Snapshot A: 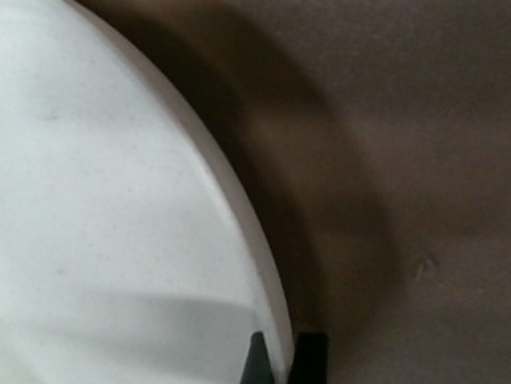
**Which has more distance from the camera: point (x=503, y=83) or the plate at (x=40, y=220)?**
the plate at (x=40, y=220)

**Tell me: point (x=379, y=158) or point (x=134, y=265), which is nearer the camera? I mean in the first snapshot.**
point (x=379, y=158)

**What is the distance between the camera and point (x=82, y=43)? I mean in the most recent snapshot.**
17.5 cm

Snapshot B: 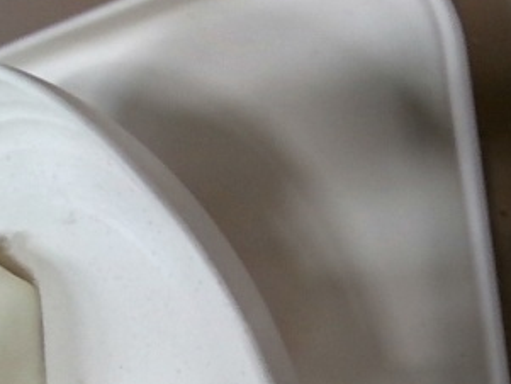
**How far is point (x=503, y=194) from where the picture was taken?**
15.2 cm

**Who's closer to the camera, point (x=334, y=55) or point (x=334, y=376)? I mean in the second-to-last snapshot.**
point (x=334, y=55)

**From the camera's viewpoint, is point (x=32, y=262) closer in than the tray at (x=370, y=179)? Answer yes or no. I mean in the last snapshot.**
no

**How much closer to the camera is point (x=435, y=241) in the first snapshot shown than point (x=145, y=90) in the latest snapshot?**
8.4 cm

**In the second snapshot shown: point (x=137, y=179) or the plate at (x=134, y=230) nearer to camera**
point (x=137, y=179)

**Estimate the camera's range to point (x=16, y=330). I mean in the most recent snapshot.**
21.5 cm

